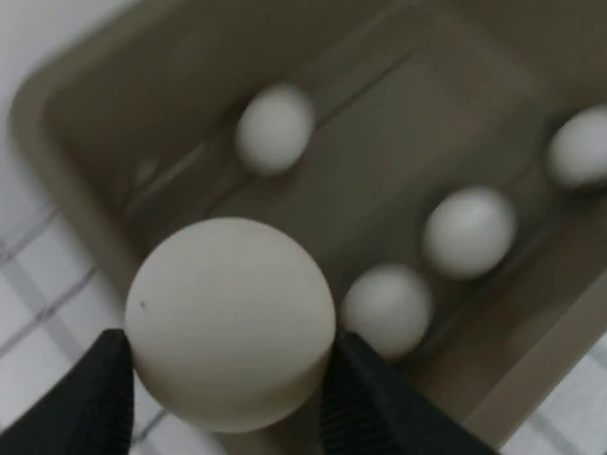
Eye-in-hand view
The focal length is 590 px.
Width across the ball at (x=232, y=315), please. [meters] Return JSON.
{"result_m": 0.04}
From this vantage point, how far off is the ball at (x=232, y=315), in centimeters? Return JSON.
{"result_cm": 11}
